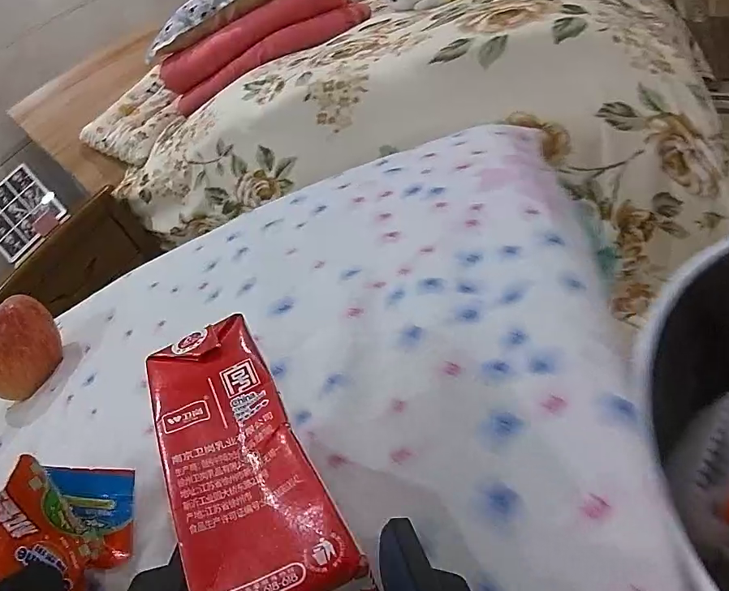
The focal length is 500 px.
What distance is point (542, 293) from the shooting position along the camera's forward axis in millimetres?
167

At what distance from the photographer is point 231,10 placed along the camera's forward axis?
107.9 centimetres

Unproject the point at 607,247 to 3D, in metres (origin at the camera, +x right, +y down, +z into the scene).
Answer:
(0.355, -0.084, 0.669)

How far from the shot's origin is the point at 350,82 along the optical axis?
810mm

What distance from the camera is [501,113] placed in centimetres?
67.7

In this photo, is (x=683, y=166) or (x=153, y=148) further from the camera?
(x=153, y=148)

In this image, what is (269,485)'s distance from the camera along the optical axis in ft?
0.279

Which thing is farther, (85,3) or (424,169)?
(85,3)

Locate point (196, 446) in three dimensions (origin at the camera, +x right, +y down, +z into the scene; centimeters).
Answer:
(-3.5, 3.1, 9.5)

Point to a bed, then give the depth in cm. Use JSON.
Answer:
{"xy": [446, 87], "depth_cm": 71.3}

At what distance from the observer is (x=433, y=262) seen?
0.688 feet

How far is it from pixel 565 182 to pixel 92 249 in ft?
3.669

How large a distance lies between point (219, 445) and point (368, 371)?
0.085 metres

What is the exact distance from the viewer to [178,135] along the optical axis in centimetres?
116.4

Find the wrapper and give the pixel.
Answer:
(40, 533)

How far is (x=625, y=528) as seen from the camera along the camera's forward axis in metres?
0.096

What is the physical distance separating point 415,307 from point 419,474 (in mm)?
74

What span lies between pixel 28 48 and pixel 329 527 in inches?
73.47

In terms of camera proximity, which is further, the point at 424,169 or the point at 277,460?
the point at 424,169
